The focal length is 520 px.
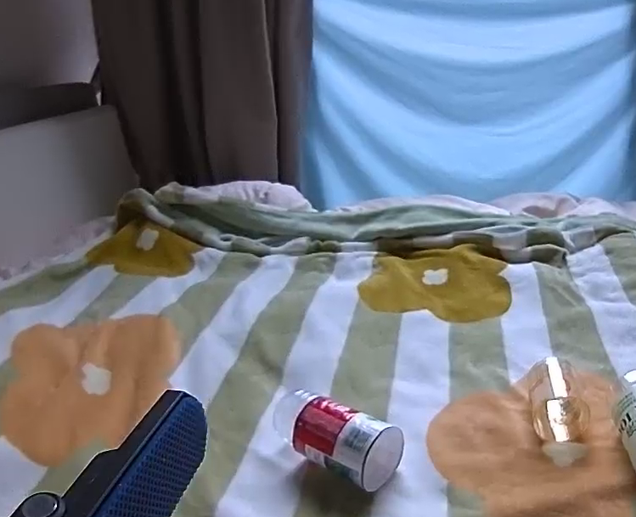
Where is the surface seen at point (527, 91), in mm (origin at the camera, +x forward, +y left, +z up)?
(1235, -533, 440)

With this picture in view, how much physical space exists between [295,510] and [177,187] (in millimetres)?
738

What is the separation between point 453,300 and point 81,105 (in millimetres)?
1054

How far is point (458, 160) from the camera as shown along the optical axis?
52.58 inches

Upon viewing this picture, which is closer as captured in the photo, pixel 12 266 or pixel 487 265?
pixel 487 265

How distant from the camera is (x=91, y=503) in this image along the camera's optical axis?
7.8 cm

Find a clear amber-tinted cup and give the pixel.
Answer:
[556,409]

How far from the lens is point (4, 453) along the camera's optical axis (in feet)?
1.48

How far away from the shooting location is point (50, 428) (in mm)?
506

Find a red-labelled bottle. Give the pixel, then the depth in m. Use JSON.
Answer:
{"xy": [344, 437], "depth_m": 0.453}

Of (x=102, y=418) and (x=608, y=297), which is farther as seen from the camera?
(x=608, y=297)

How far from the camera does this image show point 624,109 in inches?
46.67

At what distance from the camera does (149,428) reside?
0.326 feet

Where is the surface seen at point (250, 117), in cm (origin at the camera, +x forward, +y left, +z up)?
(121.1, 16.9, 33.0)

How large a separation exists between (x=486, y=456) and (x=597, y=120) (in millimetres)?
1095

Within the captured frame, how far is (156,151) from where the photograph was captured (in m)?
1.31

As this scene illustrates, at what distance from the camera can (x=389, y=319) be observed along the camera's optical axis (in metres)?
0.74

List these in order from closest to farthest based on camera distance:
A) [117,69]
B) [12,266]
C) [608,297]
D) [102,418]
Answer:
[102,418], [608,297], [12,266], [117,69]

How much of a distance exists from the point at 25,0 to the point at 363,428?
1291mm
